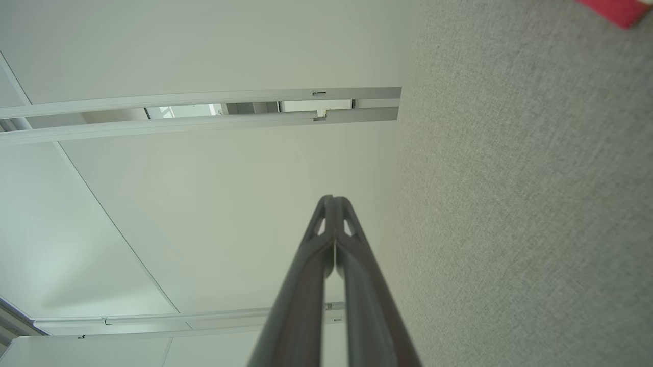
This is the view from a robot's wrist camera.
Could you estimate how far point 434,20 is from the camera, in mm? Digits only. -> 265
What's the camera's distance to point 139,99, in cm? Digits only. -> 62.2
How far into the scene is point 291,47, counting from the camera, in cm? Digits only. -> 60.6
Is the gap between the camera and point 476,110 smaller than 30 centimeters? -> Yes
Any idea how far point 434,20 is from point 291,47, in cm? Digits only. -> 42.3
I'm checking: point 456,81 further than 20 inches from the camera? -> No
